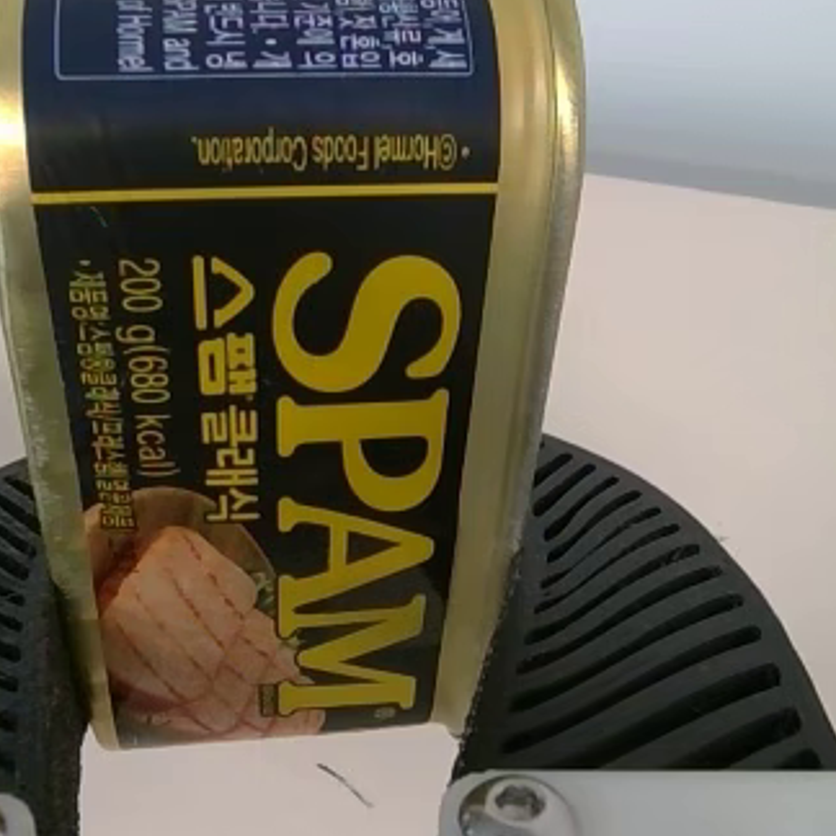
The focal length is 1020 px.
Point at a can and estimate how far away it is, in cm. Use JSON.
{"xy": [282, 156], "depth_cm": 7.6}
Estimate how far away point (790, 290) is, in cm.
41.7
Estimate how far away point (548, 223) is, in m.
0.081
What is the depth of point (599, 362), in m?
0.412
